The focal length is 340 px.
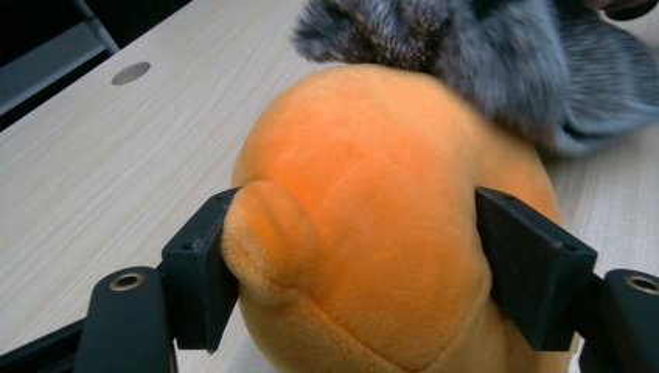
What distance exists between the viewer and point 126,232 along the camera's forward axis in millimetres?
233

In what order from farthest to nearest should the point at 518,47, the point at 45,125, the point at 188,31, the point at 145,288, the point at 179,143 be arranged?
the point at 188,31
the point at 45,125
the point at 179,143
the point at 518,47
the point at 145,288

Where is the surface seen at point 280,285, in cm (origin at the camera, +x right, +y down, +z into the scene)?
(-1.0, 2.0, 6.8)

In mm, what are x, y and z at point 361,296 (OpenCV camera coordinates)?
(6, 22, 69)

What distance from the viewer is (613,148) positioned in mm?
191

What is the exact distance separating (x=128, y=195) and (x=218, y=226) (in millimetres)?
225

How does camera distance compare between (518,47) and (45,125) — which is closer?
(518,47)

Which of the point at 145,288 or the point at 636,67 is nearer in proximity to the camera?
the point at 145,288

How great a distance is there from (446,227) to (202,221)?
0.056 meters

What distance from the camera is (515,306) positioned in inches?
2.95

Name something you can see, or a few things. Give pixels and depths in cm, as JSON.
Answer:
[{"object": "orange plush", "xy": [366, 226], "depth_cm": 7.3}]

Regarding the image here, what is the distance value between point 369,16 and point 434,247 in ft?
0.314

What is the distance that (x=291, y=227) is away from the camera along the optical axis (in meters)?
0.071

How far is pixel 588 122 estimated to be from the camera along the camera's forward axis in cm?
14.9

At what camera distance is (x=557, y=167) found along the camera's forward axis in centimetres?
19.0

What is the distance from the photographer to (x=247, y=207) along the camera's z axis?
0.237 feet

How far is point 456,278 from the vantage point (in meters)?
0.073

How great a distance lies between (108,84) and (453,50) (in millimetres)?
436
